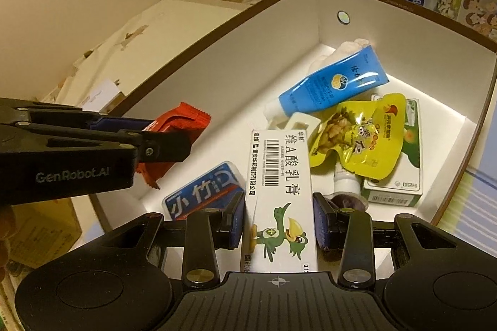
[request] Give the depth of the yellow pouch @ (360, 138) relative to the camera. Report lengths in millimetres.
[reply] 241 mm, roughly.
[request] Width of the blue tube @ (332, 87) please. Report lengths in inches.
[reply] My estimate is 1.7 in.
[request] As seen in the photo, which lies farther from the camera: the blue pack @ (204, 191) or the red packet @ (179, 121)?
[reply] I'd go with the blue pack.
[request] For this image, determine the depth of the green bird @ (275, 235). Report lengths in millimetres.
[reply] I'd estimate 120 mm.
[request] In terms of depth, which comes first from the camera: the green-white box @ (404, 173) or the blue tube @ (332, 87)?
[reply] The nearer one is the green-white box.
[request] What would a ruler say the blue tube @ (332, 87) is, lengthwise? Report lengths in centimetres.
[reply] About 12.1 cm, I think.
